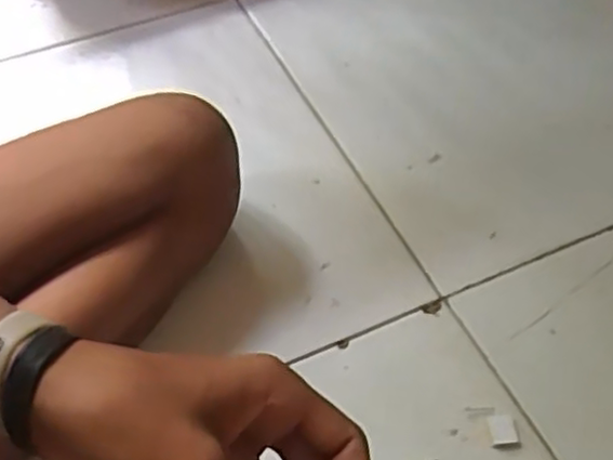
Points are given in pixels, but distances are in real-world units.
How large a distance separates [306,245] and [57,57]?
0.30m

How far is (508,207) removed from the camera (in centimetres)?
67.4

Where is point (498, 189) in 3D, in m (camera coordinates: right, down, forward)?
(0.167, -0.032, 0.684)

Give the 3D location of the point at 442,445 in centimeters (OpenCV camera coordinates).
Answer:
(9.9, 15.8, 53.7)

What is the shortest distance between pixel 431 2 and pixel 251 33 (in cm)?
19.1

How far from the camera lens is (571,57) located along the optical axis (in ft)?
2.54

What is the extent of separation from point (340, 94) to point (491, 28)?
6.96 inches

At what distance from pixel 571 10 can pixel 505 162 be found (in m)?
0.22

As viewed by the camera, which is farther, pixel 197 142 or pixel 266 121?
pixel 266 121

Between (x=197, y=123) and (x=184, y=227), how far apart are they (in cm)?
8.2

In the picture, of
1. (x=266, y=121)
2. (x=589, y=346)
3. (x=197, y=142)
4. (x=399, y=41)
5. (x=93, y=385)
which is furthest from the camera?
(x=399, y=41)

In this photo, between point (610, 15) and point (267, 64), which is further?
point (610, 15)

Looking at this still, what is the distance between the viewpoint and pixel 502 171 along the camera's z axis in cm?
69.3

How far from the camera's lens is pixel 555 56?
776 millimetres

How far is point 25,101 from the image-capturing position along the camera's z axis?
0.71m

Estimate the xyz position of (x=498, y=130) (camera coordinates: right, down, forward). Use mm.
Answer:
(173, -87, 717)

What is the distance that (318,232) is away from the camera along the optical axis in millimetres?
636

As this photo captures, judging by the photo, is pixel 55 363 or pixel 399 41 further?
pixel 399 41

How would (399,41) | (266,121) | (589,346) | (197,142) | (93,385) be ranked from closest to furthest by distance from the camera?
(93,385) → (197,142) → (589,346) → (266,121) → (399,41)

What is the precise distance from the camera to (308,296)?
23.43 inches

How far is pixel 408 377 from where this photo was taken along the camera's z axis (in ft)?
1.85

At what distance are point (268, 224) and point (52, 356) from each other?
36.5 cm

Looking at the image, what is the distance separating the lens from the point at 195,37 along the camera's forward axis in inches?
29.37
